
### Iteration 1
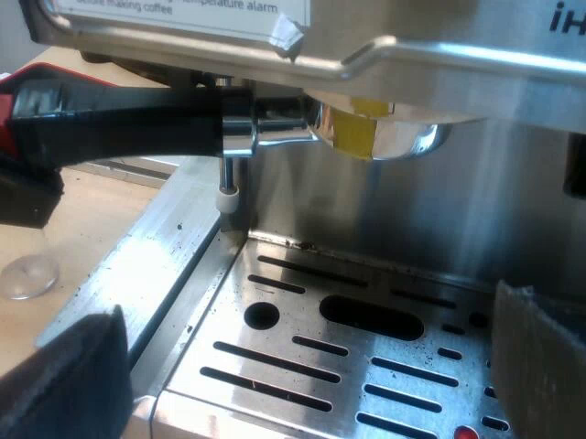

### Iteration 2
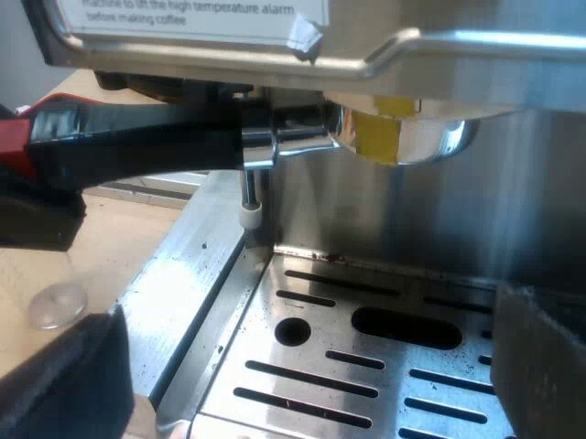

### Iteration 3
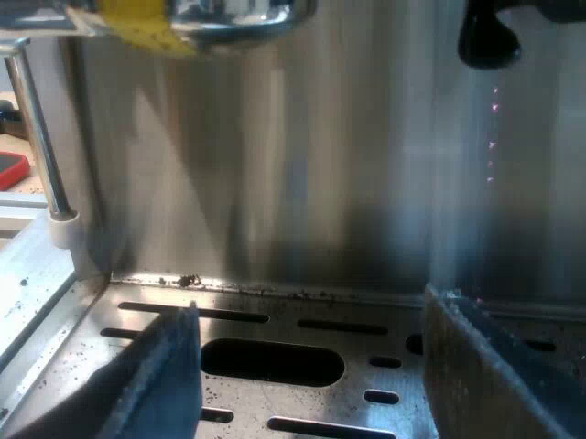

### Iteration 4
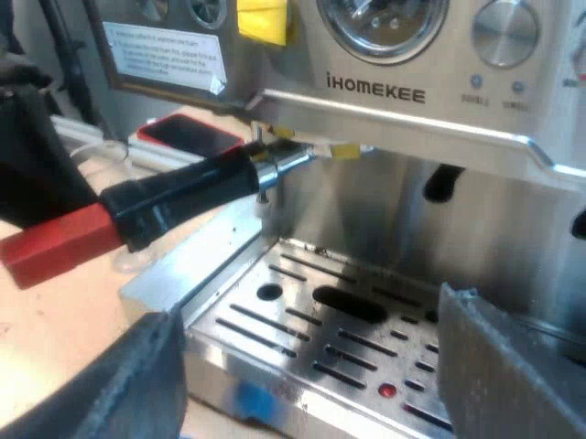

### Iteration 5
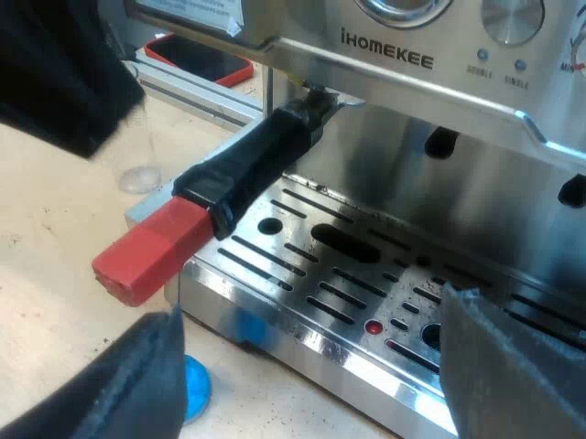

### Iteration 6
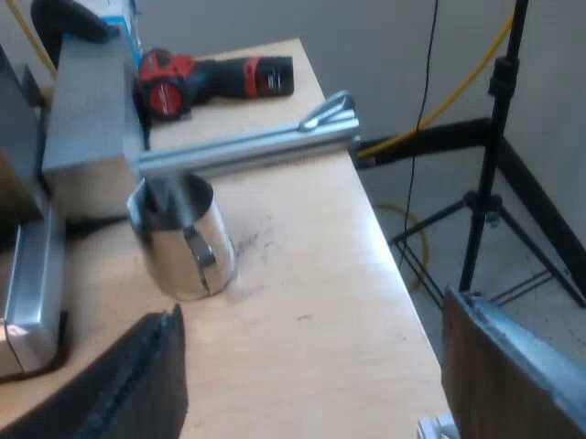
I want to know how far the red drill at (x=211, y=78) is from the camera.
27.1 inches

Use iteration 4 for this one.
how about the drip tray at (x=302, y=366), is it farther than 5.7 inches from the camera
yes

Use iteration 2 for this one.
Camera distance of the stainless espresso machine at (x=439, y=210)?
11.5 inches

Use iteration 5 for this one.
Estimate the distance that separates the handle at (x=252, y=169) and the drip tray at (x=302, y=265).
6.0 inches

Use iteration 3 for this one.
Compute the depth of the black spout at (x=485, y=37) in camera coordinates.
4.4 inches

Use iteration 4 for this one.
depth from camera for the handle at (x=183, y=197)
11.0 inches

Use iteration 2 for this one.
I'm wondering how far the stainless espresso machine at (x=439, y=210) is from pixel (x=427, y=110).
5.8 inches

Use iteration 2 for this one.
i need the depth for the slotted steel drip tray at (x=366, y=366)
10.8 inches

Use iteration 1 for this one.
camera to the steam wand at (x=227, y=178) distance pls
12.3 inches

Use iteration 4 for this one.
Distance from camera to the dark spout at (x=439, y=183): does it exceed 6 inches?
yes

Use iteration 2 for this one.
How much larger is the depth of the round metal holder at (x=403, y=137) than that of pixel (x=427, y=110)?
1.0 inches

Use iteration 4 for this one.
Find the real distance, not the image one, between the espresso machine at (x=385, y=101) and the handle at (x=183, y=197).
4.7 inches

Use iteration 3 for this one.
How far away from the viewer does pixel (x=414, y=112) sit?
7.7 inches

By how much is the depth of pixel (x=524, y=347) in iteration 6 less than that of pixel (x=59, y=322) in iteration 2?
11.5 inches

